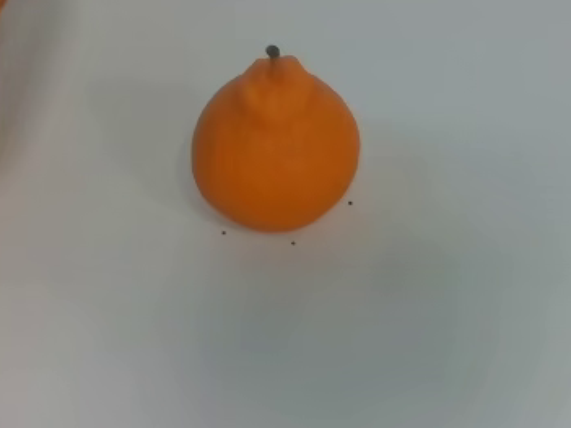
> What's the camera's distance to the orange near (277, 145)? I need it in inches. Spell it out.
eighteen inches
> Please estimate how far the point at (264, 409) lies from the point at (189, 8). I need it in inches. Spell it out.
twelve inches
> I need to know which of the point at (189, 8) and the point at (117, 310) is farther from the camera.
the point at (189, 8)
